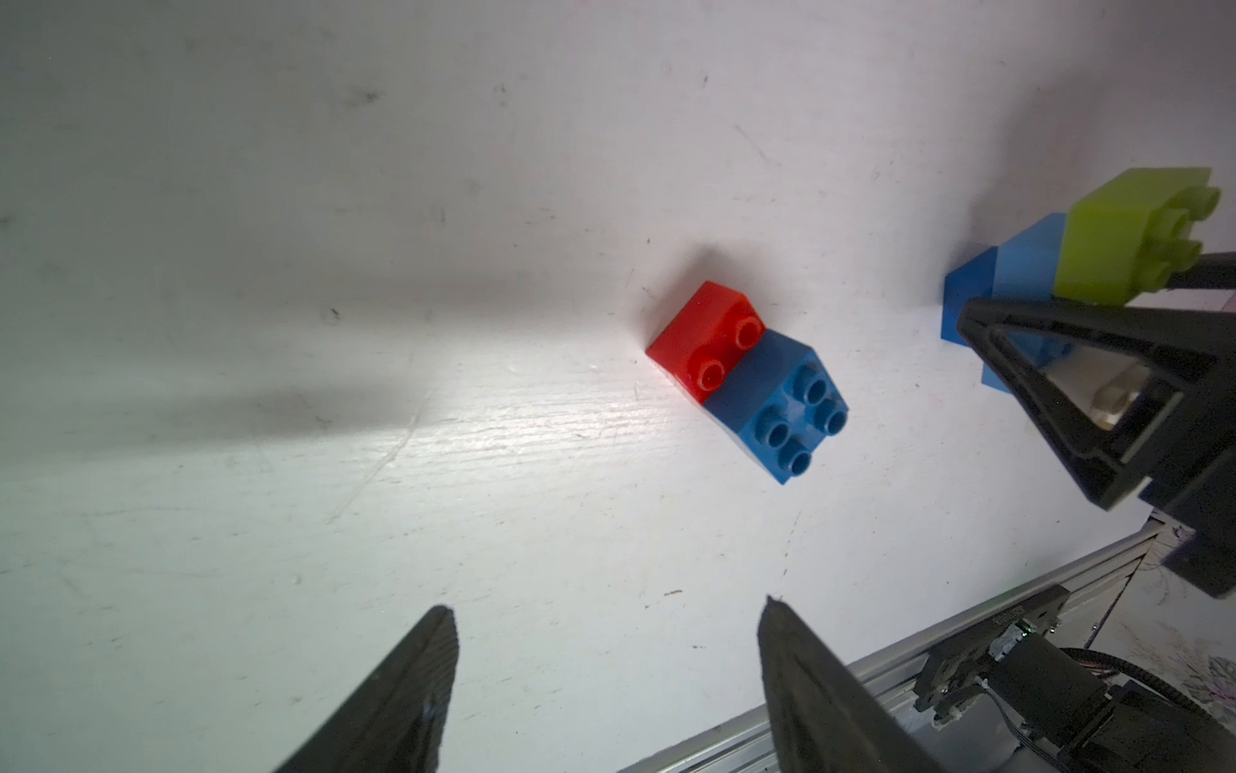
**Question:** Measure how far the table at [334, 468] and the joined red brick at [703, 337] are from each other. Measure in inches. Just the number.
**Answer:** 4.3

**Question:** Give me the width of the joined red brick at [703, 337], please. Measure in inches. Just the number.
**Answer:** 1.2

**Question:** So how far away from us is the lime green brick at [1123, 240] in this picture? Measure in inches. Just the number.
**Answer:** 5.4

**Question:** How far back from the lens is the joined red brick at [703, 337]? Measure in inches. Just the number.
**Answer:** 5.0

